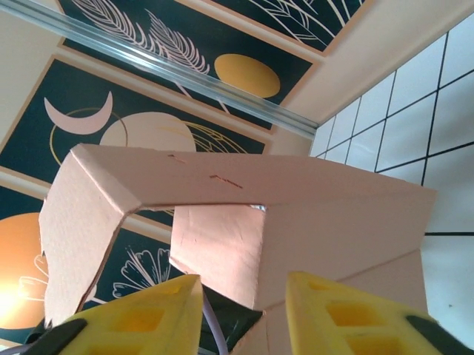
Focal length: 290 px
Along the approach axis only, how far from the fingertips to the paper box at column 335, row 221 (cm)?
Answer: About 3.6 cm, forward only.
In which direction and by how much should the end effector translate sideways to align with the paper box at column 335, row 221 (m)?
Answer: 0.040 m to the right, approximately.
